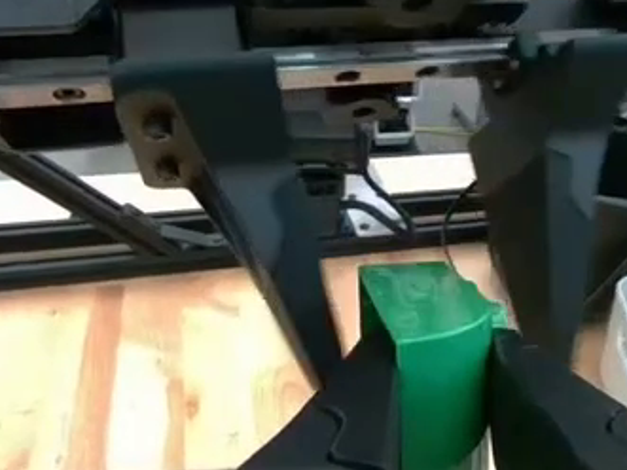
The image puts pixel [510, 101] at a depth of 15 cm.
Measured in 3D, the distance from pixel [137, 10] to pixel [605, 307] is 45 cm.
Of pixel [116, 135] and pixel [239, 71], the one in front from the camera's view is pixel [239, 71].
Of pixel [137, 10] and pixel [501, 192], the camera is closer to pixel [137, 10].
Pixel [510, 101] lies at a distance from pixel [345, 228] of about 43 cm.
Pixel [345, 228] is at a depth of 58 cm.
Pixel [116, 135] and pixel [501, 192] sit about 10 cm from each other.
